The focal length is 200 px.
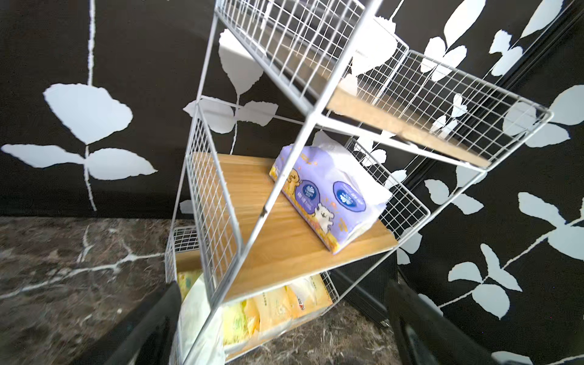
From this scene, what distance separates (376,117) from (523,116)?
0.760m

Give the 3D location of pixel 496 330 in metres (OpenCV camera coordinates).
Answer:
(0.568, 0.388, 0.554)

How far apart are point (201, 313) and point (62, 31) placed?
0.387m

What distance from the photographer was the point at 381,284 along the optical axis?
527 mm

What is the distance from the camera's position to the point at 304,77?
9.7 centimetres

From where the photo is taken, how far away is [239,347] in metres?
0.303

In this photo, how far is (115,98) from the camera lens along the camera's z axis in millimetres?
317

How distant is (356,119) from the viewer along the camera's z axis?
0.097 meters

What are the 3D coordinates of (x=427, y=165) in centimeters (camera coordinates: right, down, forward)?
(50.0, -3.8, 72.4)

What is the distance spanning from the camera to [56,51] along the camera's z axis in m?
0.262

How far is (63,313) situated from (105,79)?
0.320 m

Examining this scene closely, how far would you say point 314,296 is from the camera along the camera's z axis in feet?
1.343

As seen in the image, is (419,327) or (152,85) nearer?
(419,327)

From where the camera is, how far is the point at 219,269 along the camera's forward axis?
0.172m

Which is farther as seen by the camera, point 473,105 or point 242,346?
point 473,105

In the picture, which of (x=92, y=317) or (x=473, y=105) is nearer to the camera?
(x=92, y=317)

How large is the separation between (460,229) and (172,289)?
0.820 m
